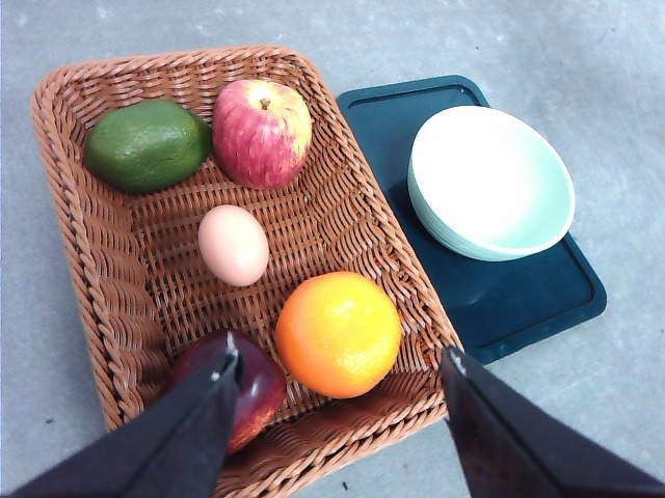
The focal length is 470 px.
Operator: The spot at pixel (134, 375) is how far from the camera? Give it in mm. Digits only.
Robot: 252
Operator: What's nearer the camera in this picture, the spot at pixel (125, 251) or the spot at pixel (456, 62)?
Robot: spot at pixel (125, 251)
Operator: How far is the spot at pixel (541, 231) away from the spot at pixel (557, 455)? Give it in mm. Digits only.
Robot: 327
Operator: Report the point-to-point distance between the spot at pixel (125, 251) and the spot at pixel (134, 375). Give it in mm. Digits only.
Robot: 92
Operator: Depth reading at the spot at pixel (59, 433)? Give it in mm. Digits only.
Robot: 280
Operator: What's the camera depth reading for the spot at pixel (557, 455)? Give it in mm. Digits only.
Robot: 77
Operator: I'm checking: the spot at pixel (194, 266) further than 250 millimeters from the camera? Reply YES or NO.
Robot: YES
